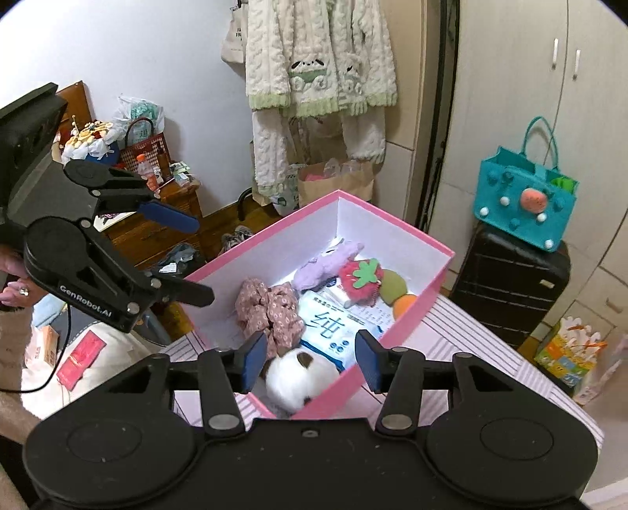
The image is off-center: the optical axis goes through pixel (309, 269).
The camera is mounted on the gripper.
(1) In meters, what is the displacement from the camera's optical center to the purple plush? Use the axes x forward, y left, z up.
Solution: 0.408, -0.017, 0.006
